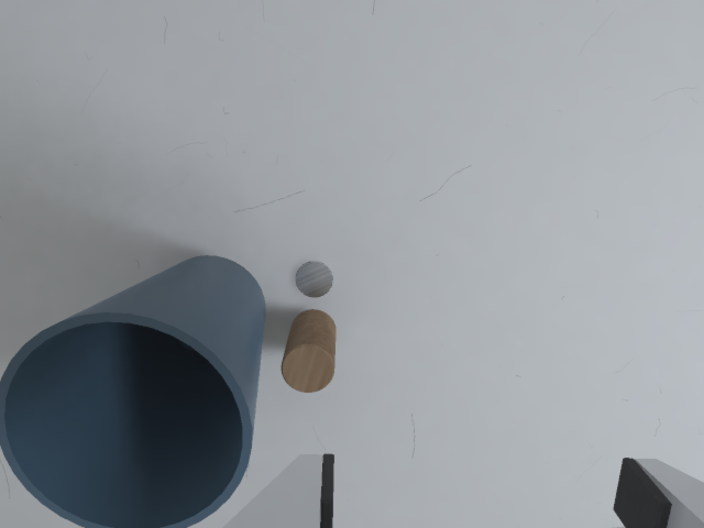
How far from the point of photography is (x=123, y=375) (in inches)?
9.20

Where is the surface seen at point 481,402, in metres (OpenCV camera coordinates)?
(0.072, 0.077, 0.296)

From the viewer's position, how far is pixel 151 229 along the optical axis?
0.27 metres

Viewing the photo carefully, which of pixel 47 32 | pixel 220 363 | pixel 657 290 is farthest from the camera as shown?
pixel 657 290

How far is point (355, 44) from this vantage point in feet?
0.81

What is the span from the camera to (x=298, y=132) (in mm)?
256

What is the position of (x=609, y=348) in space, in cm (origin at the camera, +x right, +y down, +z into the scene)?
(14.0, 4.6, 28.8)

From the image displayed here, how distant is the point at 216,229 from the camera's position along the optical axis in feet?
0.88

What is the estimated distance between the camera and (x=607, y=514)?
0.32 meters

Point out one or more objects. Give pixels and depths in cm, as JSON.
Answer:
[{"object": "coin", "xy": [314, 278], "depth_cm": 27.4}, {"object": "cup", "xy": [141, 400], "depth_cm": 23.4}, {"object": "cylinder", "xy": [310, 352], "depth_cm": 23.7}]

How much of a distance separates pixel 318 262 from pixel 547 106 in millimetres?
134

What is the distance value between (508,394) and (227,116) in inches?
8.21

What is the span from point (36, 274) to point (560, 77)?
27.7cm

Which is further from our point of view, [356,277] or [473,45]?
[356,277]

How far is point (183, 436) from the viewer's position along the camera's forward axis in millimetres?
222

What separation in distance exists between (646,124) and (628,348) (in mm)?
117

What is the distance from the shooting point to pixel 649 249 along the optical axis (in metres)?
0.27
